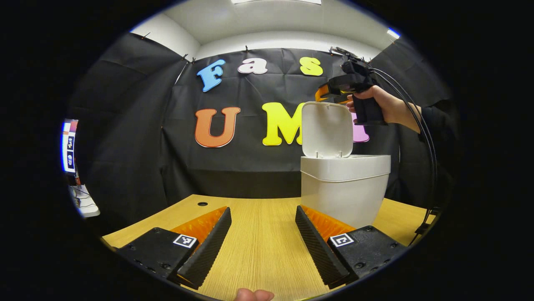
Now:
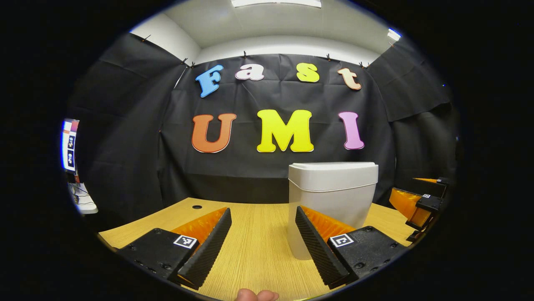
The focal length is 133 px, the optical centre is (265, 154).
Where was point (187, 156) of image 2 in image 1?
[190, 152]
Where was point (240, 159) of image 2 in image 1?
[246, 153]
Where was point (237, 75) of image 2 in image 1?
[239, 69]
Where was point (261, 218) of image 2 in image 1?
[270, 213]
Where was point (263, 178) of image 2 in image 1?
[269, 172]
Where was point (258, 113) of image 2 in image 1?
[263, 107]
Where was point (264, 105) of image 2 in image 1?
[268, 98]
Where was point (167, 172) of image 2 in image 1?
[170, 169]
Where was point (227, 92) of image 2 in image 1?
[230, 86]
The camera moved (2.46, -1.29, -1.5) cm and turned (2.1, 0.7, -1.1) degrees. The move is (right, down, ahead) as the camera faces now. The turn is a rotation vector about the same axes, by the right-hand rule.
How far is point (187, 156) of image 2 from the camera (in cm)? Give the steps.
Same point in image 1: (190, 152)
Lens distortion: too large to triangulate
Depth ~ 70.3 cm
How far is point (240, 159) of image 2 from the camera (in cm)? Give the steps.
Same point in image 1: (246, 153)
Lens distortion: small
With the camera's turn undone = (246, 153) rotated by (-2.1, -0.7, 1.1) degrees = (244, 157)
Shift in x = 244 - 240 = 4 px, too small to triangulate
Depth ~ 70.8 cm
